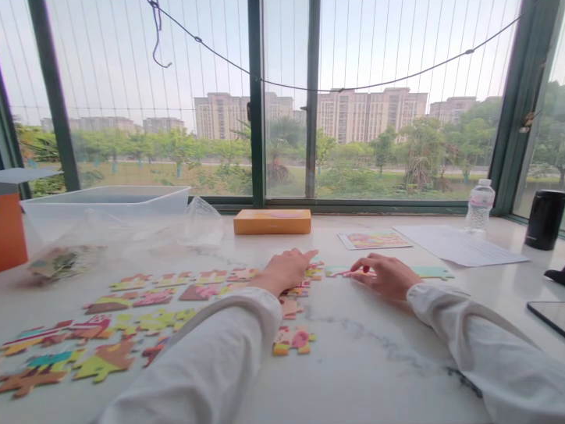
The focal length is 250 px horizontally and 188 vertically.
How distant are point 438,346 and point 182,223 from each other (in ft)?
2.10

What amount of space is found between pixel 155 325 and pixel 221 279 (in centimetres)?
13.7

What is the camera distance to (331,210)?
969 millimetres

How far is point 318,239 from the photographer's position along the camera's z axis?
72.0 cm

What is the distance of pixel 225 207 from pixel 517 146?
1.16 meters

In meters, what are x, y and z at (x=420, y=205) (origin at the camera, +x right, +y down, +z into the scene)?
(0.549, -0.031, 0.920)

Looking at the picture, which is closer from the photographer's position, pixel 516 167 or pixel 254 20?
pixel 254 20

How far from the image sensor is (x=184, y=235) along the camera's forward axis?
70.1 centimetres

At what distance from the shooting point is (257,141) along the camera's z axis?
855 millimetres

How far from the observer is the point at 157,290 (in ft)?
1.68

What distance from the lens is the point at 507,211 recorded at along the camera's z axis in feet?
2.94

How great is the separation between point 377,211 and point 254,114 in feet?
2.17

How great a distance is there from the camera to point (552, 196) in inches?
21.61

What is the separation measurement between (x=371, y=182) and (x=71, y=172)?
4.95 meters

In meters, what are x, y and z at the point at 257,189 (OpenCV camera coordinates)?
(-0.091, -0.115, 0.938)

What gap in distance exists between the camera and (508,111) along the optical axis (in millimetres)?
743

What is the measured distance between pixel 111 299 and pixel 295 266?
0.31 m

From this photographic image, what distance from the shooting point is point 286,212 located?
819mm

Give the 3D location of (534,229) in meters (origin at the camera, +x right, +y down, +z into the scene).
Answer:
(0.693, 0.072, 0.600)
